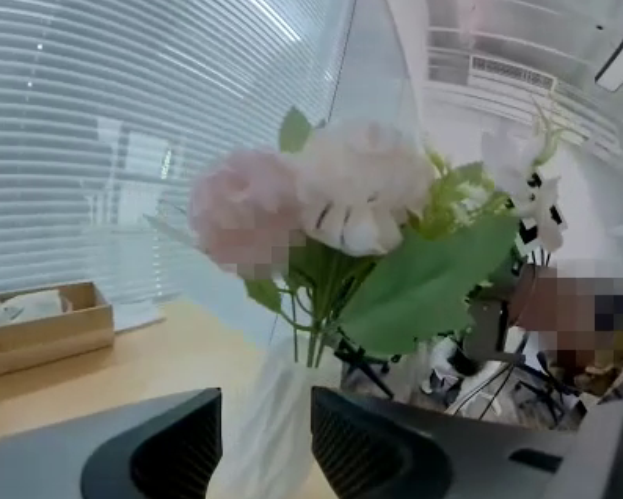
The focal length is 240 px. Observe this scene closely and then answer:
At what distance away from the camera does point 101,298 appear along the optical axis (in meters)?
0.31

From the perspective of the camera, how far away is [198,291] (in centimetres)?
60.7

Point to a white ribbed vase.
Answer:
(264, 429)

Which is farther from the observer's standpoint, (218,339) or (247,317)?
(247,317)

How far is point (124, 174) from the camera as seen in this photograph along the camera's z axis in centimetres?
36.2

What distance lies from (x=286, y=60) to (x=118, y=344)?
0.85m

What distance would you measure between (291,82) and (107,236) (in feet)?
2.23

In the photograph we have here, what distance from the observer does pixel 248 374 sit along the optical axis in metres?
0.36

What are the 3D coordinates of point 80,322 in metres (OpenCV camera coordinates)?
(-0.337, 0.101, 0.237)

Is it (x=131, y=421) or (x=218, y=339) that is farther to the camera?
(x=218, y=339)

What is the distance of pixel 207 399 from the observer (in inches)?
3.08

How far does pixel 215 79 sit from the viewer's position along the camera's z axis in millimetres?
468

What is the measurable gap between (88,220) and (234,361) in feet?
1.25

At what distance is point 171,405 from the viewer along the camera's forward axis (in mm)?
66

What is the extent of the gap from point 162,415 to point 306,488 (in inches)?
11.35

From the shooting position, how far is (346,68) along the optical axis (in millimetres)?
919

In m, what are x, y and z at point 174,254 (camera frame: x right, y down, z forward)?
(-0.328, 0.008, 0.513)
